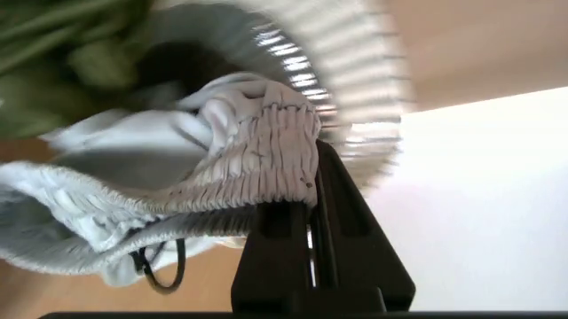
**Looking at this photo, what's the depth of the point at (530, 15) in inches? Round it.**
22

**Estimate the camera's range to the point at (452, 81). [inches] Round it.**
28

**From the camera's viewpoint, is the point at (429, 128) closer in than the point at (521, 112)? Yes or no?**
No.

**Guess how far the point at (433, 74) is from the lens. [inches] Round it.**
29

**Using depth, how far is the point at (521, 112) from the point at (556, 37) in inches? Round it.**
6

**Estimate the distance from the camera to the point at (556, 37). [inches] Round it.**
22

